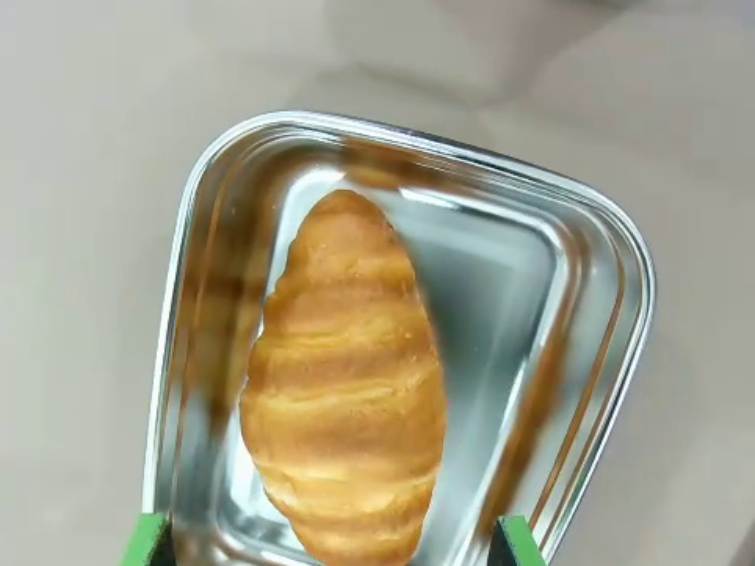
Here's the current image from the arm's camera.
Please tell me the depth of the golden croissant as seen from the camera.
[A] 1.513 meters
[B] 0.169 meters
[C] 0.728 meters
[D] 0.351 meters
B
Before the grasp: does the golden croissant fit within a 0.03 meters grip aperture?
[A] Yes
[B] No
B
